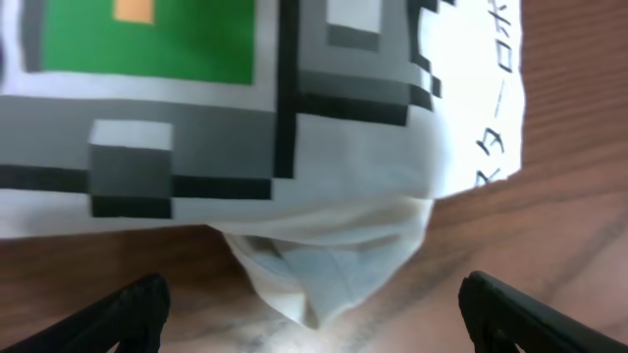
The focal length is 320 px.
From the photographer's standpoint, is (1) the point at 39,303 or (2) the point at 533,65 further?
(2) the point at 533,65

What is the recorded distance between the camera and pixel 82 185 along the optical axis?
0.077 m

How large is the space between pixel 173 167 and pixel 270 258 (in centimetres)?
4.7

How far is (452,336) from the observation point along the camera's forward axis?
13.8 centimetres

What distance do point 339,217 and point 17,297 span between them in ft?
0.383

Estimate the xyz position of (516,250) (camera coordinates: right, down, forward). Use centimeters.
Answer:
(9.2, 3.4, 14.5)

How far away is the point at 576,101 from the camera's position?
0.505ft

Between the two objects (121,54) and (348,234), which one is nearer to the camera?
(121,54)

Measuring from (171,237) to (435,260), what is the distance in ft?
0.358

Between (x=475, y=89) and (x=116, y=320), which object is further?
(x=475, y=89)

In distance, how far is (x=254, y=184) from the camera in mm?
86

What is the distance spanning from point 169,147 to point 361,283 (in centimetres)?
7.9

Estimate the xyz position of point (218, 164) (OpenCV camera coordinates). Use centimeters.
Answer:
(-2.5, -0.3, 8.2)

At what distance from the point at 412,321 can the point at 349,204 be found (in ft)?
0.234

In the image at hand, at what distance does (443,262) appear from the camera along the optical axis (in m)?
0.139

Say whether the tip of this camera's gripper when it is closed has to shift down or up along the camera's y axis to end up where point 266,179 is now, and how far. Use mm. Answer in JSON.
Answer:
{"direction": "up", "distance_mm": 33}

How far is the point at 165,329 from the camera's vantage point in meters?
0.119

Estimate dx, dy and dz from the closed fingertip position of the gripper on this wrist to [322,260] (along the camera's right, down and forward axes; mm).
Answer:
(3, -5, 15)

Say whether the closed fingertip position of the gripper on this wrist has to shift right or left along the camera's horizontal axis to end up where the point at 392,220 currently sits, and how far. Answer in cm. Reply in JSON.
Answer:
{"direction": "right", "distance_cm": 2.8}

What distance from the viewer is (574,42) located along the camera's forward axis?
0.509 ft

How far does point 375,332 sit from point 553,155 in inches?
4.64

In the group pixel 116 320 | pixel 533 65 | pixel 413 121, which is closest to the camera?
pixel 116 320

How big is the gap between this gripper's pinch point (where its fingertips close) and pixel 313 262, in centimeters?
1.5

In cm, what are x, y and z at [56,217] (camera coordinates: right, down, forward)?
(-6.4, 1.0, 7.7)

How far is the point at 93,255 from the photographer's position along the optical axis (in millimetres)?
116

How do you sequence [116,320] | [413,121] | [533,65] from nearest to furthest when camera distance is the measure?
[116,320]
[413,121]
[533,65]

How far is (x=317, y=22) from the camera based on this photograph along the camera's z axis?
85mm
